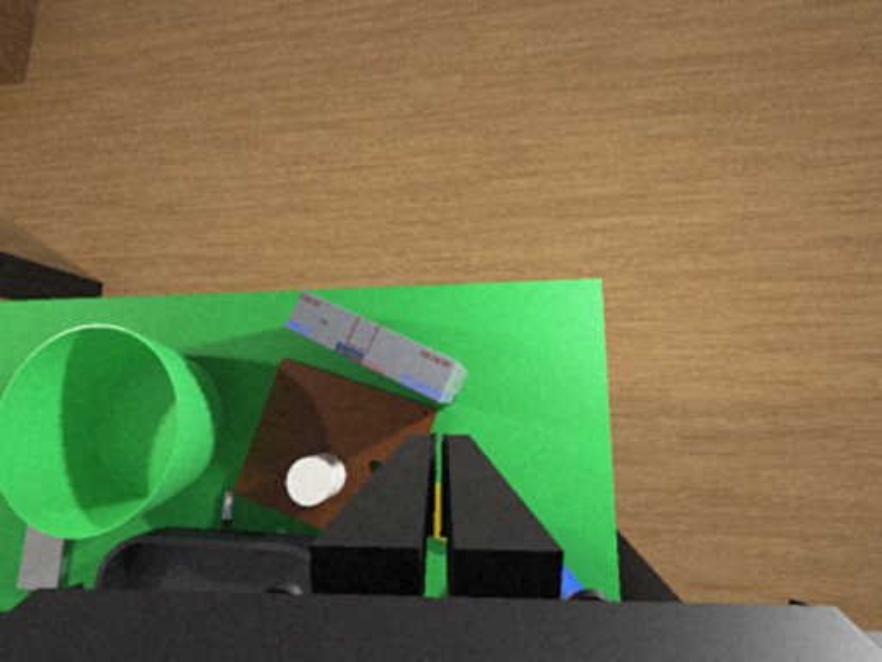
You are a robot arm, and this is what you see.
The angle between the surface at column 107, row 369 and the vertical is 14 deg.
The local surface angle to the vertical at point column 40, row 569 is 90 deg.
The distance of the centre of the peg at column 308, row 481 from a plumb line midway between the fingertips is 21 centimeters.
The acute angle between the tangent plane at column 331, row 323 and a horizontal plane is 0 deg.
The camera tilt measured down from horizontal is 78 deg.
